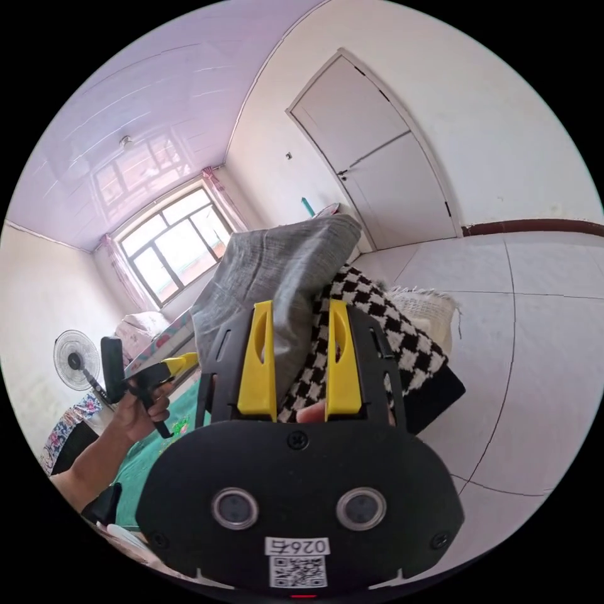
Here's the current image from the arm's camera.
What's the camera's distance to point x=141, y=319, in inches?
I'd estimate 121.2in.
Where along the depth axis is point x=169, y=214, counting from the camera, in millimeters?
Close to 3907mm.
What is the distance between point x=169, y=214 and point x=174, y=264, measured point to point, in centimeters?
Roughly 156.3cm in a straight line.
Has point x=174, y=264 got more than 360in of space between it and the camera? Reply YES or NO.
NO
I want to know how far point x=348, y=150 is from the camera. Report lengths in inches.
The camera is 82.2in from point x=348, y=150.
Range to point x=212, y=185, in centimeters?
407.0cm, roughly.
